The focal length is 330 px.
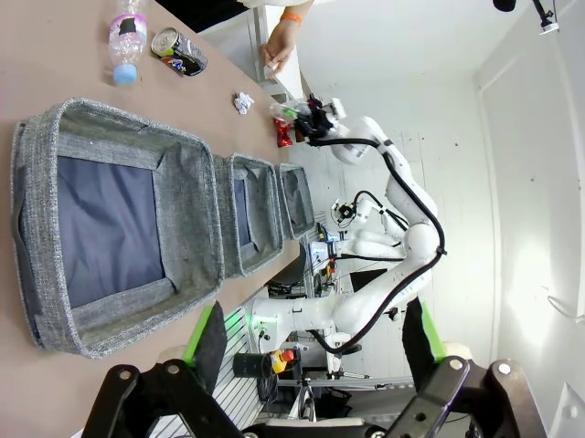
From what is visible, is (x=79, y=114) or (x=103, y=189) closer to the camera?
(x=79, y=114)

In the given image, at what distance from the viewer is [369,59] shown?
3.180 metres

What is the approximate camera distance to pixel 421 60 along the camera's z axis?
122.75 inches

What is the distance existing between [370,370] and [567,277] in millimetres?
2448

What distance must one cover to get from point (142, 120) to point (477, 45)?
3.472 meters

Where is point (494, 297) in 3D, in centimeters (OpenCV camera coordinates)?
(238.5, 88.4, 344.9)

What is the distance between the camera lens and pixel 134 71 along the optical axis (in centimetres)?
36.7

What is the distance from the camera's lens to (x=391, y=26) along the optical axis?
8.295ft

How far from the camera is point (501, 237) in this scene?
3242 mm

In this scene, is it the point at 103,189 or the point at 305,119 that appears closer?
the point at 103,189

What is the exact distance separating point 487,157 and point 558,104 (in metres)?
1.660

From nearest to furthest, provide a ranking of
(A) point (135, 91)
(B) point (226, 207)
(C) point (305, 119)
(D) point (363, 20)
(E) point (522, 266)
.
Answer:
1. (A) point (135, 91)
2. (B) point (226, 207)
3. (C) point (305, 119)
4. (D) point (363, 20)
5. (E) point (522, 266)

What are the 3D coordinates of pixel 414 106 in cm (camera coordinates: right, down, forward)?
(139.7, -139.3, 359.2)

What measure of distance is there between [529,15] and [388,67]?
5.856 feet

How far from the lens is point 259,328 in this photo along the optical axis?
107.3 centimetres

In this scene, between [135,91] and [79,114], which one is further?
[135,91]

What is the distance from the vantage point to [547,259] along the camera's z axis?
7.196 feet

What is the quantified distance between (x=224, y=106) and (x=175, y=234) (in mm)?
380

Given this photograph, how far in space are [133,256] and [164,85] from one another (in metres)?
0.294

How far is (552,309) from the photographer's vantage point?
2.081 metres

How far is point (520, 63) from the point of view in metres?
2.180

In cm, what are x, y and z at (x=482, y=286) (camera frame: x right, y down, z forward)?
(221.2, 74.2, 348.3)

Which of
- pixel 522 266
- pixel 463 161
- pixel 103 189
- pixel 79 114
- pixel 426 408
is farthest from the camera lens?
pixel 463 161
